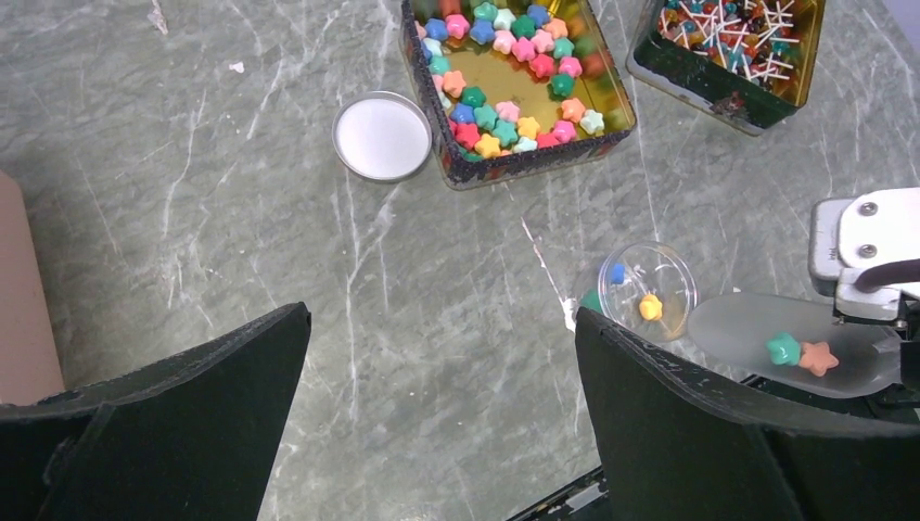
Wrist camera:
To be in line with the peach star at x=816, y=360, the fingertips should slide 24 cm right.
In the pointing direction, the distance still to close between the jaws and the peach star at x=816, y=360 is 6 cm.
